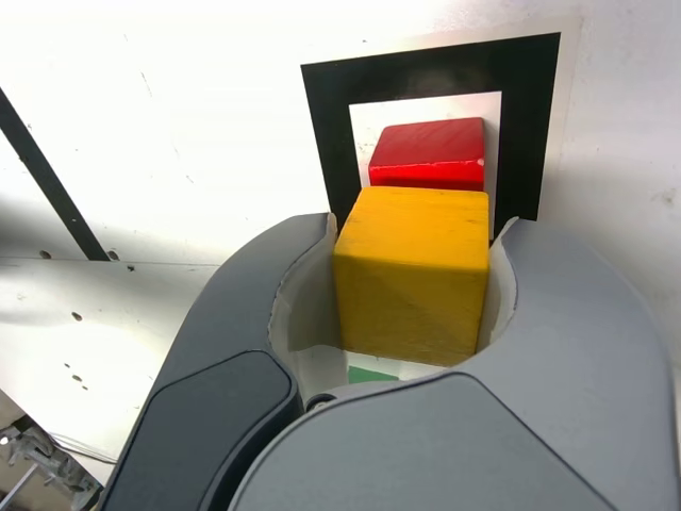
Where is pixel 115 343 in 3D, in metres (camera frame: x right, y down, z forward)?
(-0.192, 0.075, 0.357)

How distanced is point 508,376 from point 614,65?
5.45 inches

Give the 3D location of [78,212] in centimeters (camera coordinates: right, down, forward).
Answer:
(-16.7, -2.8, 26.5)

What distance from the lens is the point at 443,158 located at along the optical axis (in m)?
0.14

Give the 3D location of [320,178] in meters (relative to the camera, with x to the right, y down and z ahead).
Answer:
(-0.008, -0.038, 0.204)

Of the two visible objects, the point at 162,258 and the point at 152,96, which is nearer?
the point at 152,96

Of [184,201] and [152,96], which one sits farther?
[184,201]

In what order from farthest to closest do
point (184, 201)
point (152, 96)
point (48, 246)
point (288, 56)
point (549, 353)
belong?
point (48, 246) > point (184, 201) > point (152, 96) > point (288, 56) > point (549, 353)

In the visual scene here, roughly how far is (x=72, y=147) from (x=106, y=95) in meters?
0.05

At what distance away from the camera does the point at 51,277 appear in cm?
32.0

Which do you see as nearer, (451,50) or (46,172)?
(451,50)

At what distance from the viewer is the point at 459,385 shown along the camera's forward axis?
2.39 inches

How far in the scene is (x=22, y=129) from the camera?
234 mm

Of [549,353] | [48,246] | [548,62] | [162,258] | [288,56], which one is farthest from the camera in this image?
[48,246]

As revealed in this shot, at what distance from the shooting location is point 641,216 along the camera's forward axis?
174mm

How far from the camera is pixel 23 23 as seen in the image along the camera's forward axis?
7.61 inches

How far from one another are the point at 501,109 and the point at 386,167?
5.6 cm

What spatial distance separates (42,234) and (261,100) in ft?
0.69

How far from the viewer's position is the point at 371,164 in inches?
5.93

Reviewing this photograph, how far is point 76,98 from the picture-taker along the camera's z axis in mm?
212

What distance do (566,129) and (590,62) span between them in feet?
0.08

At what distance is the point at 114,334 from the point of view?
348mm

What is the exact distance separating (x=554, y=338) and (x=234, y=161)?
0.18 meters
